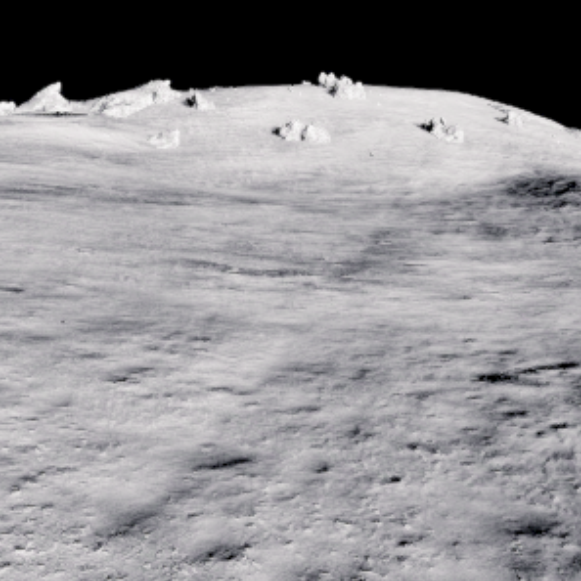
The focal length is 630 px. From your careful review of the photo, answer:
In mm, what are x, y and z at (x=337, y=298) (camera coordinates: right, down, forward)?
(1443, 101, 19292)

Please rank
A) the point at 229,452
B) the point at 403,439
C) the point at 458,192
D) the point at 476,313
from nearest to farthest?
the point at 229,452 < the point at 403,439 < the point at 476,313 < the point at 458,192

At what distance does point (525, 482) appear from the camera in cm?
961

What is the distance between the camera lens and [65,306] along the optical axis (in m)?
14.8

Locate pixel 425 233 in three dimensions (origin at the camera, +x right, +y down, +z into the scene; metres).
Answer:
(7.63, -3.35, 35.09)

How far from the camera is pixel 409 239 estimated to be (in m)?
32.6

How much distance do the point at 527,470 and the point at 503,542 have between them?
82.0 inches

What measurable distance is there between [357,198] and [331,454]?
49.4m

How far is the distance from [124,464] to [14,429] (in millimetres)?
1747

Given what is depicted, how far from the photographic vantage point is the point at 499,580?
748cm

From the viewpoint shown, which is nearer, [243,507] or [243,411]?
[243,507]

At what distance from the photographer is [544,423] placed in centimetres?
1168

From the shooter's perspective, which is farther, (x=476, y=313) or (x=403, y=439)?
(x=476, y=313)

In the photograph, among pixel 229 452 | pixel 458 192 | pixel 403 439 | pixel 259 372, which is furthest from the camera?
pixel 458 192

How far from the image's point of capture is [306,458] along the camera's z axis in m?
9.75

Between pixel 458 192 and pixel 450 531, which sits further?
pixel 458 192

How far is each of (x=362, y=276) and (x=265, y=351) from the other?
30.6 feet

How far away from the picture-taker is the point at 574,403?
12.7 m

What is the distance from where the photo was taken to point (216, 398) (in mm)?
11480

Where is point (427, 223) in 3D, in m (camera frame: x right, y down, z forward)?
(8.81, -4.43, 39.85)

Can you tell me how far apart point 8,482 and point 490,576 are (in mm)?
5699

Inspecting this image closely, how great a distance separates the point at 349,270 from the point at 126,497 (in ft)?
52.3

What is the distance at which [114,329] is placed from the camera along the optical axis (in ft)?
45.4
